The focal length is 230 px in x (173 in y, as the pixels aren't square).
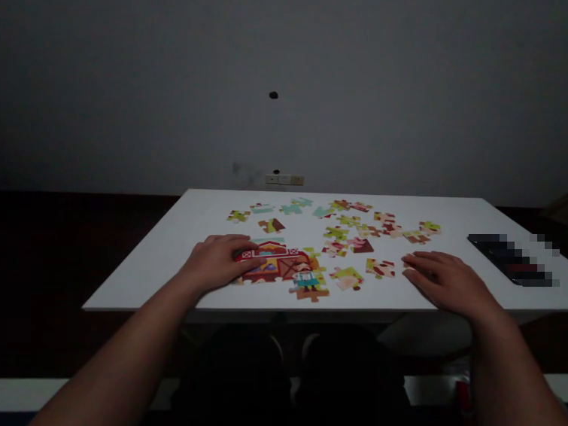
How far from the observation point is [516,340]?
0.266 m

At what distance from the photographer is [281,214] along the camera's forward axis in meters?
0.582

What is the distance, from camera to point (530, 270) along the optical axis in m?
0.396

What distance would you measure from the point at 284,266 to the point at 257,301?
9.3 cm

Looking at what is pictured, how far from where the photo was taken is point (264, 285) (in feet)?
1.270

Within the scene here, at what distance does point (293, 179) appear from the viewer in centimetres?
156.7

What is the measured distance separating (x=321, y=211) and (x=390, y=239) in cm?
19.0

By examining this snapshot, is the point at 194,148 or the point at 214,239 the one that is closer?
the point at 214,239

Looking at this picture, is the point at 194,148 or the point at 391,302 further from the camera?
the point at 194,148

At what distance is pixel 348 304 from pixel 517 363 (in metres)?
0.226

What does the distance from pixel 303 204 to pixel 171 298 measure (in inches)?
16.10

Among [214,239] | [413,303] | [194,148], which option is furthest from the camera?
[194,148]

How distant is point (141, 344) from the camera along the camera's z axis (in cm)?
28.9

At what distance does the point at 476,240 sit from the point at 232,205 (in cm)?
59.2

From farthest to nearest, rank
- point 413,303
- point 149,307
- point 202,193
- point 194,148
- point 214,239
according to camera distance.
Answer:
point 194,148
point 202,193
point 214,239
point 413,303
point 149,307

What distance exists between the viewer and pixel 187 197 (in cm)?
66.1

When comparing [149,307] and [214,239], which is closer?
[149,307]

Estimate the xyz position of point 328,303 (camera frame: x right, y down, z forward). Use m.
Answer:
(0.071, 0.191, 0.354)

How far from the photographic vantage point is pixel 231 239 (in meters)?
0.436

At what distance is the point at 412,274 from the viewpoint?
0.390 meters

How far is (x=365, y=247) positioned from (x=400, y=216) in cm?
18.8

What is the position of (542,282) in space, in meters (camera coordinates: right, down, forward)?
(0.484, 0.171, 0.381)

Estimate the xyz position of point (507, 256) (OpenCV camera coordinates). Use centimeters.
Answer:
(45.8, 11.6, 42.8)
